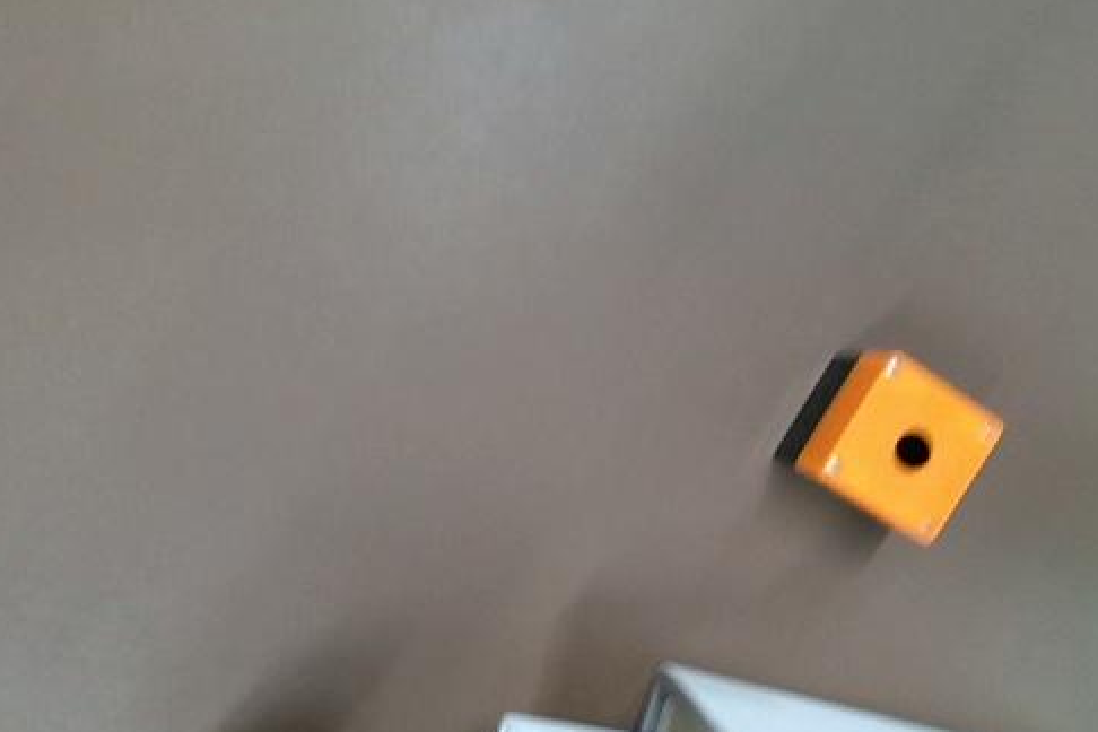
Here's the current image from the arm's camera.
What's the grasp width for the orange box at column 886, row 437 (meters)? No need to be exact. 0.10
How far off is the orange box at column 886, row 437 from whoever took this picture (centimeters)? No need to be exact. 45
